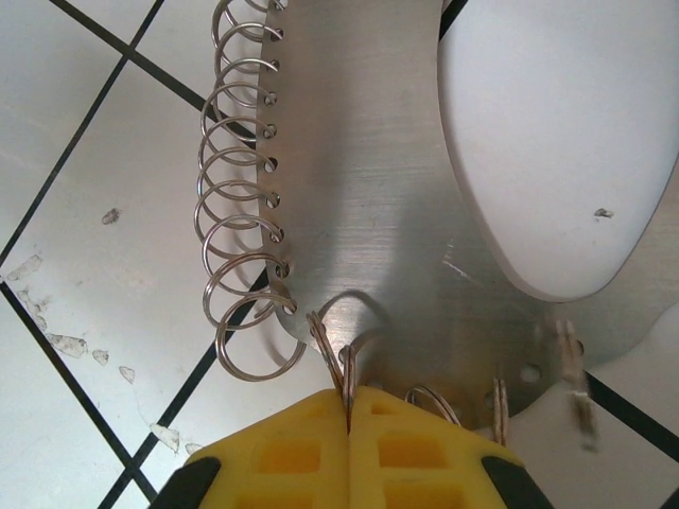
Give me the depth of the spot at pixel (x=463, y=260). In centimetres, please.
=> about 9.7 cm
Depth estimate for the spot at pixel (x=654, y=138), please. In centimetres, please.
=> about 8.7 cm
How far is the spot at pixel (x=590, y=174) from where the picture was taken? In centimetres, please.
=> about 9.1 cm
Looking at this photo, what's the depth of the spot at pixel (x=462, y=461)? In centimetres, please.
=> about 6.2 cm
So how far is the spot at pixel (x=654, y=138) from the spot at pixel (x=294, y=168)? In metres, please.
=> about 0.083 m
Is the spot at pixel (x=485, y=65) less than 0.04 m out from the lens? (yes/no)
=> no
